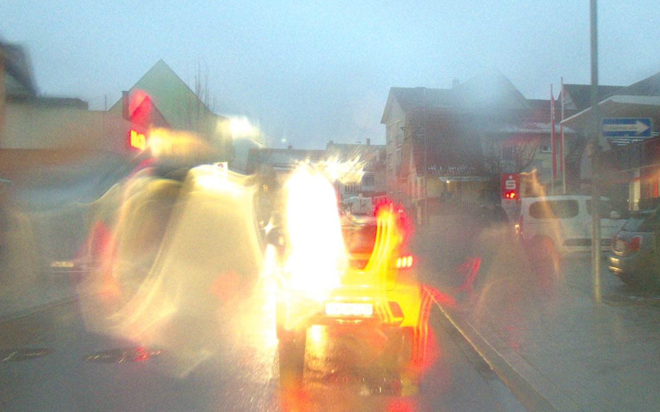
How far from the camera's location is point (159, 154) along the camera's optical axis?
3537 cm

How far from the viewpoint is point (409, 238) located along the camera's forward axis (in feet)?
26.6

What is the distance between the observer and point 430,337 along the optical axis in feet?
25.7

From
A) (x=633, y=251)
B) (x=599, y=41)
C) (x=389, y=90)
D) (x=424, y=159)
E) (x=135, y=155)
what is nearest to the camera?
(x=599, y=41)

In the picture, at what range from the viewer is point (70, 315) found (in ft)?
51.5

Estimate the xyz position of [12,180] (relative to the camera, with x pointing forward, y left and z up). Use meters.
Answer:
(25.41, 11.01, 0.85)

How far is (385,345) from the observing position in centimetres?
761

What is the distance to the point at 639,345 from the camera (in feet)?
24.9

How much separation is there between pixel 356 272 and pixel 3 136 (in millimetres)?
22832

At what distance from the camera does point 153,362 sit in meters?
7.21

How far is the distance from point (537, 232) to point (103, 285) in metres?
11.8

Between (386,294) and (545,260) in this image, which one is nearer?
(386,294)

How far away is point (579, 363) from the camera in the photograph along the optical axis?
6.84 m

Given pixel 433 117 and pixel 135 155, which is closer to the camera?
pixel 135 155

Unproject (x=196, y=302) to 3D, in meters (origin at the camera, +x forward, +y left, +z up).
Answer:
(12.19, 2.25, -1.55)

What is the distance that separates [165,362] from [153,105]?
45.8 m

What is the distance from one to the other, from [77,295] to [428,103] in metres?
57.6

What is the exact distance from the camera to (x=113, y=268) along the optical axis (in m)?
16.2

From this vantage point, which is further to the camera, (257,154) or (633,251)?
(257,154)

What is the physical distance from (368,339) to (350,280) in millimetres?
615

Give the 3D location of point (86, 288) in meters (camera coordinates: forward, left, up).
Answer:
(15.68, 5.24, -1.70)

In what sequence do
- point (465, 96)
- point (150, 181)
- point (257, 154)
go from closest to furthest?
point (150, 181) → point (257, 154) → point (465, 96)

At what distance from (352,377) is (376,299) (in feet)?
2.63
